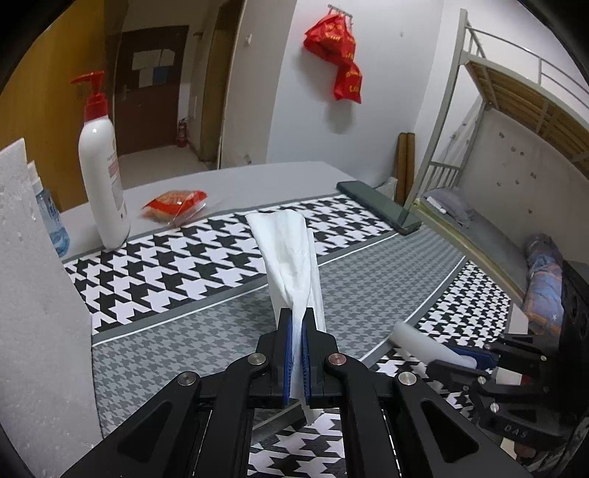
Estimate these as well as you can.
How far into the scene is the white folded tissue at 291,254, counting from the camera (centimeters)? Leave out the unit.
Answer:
13.4
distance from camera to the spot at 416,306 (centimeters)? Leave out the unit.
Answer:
21.9
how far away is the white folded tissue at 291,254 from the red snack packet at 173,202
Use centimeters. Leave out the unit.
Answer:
19.9
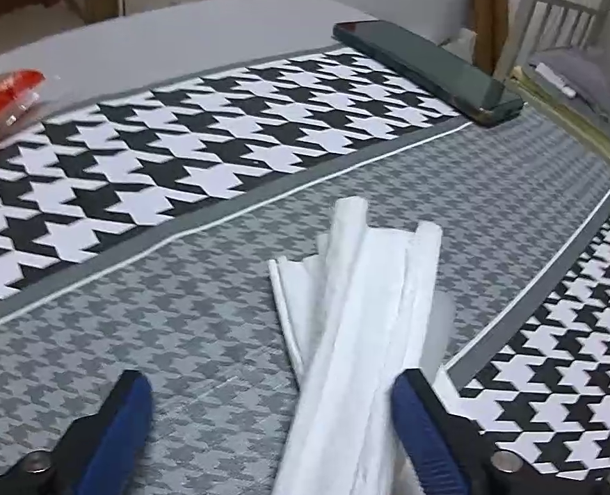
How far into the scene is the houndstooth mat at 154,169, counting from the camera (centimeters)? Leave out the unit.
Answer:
19.6
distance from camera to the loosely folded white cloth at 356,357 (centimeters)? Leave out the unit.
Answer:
12.6
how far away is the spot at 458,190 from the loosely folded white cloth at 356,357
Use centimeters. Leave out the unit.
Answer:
13.5
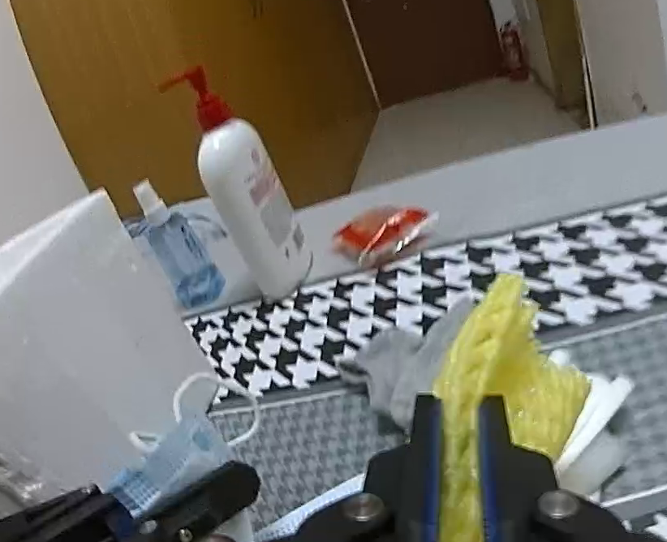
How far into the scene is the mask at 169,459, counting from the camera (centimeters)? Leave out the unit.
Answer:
16.7
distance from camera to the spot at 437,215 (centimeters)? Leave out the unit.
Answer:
39.9
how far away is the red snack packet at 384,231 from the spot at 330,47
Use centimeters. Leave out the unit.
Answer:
280.2
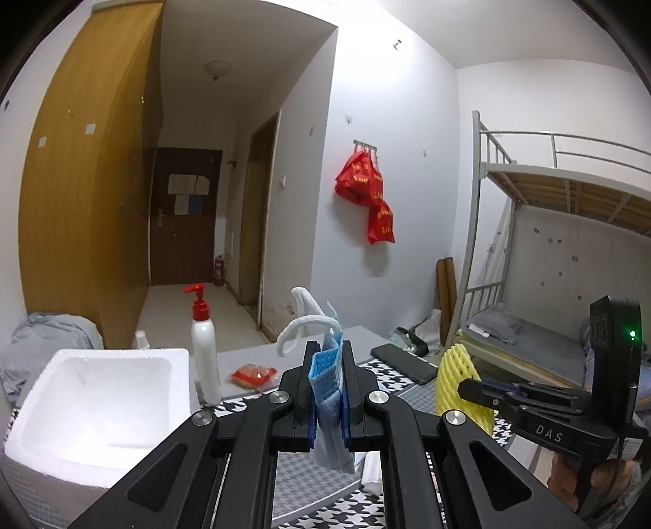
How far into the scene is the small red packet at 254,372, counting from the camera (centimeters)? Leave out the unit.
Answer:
42.6
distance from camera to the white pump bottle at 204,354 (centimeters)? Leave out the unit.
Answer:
32.6
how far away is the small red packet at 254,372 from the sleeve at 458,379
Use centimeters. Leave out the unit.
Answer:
35.4
